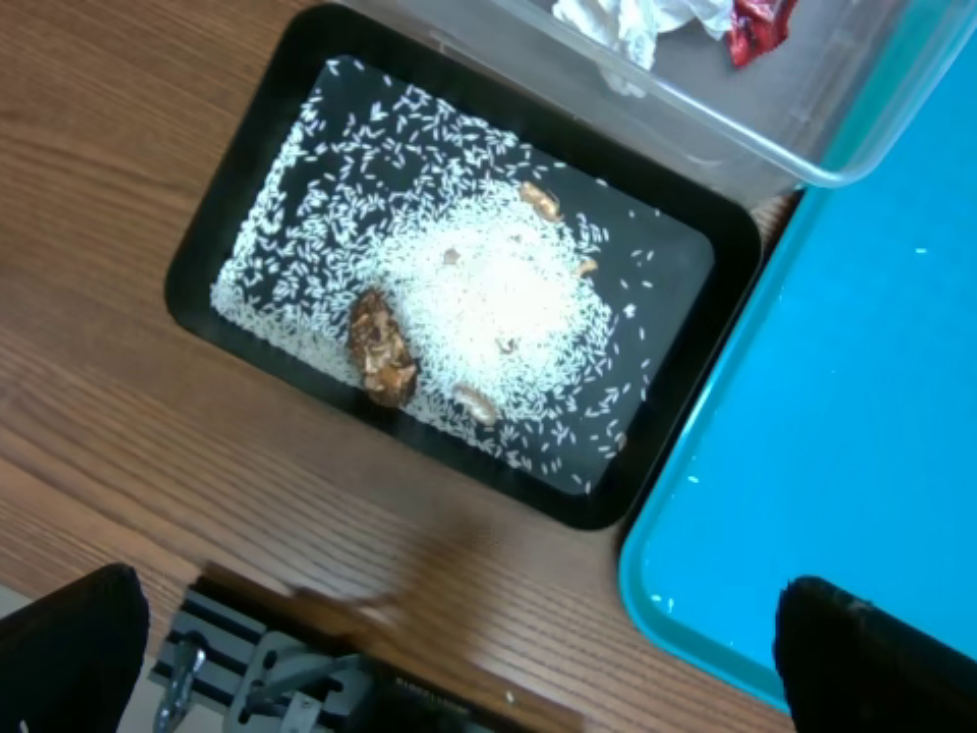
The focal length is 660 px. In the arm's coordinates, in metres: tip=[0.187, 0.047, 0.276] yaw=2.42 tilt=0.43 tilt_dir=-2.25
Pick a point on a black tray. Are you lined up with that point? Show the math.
Black tray: pixel (200, 288)
Where the gripper would land: (471, 415)
Error right in the picture ≈ -0.154 m
Error up in the picture ≈ 0.071 m
Picture right, in the arm's axes = (cos(yaw), sin(yaw)) = (cos(2.42), sin(2.42)) = (-0.751, 0.661)
Picture up, in the arm's axes = (-sin(yaw), cos(yaw)) = (-0.661, -0.751)
Move = error right × picture right + error up × picture up = -0.154 × (-0.751, 0.661) + 0.071 × (-0.661, -0.751) = (0.069, -0.155) m
Target = tip + move = (0.187, 0.047) + (0.069, -0.155) = (0.256, -0.108) m
Distance to move = √(0.069² + (-0.155)²) = 0.170 m
Lined up (within 0.02 m)? 0.170 ≥ 0.02, so no
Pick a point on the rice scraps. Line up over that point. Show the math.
Rice scraps: pixel (493, 306)
Where the gripper would land: (471, 415)
Error right in the picture ≈ 0.012 m
Error up in the picture ≈ 0.062 m
Picture right, in the arm's axes = (cos(yaw), sin(yaw)) = (cos(2.42), sin(2.42)) = (-0.751, 0.661)
Picture up, in the arm's axes = (-sin(yaw), cos(yaw)) = (-0.661, -0.751)
Move = error right × picture right + error up × picture up = 0.012 × (-0.751, 0.661) + 0.062 × (-0.661, -0.751) = (-0.050, -0.039) m
Target = tip + move = (0.187, 0.047) + (-0.050, -0.039) = (0.137, 0.008) m
Distance to move = √((-0.050)² + (-0.039)²) = 0.063 m
Lined up before the move (within 0.02 m)? 0.063 ≥ 0.02, so no
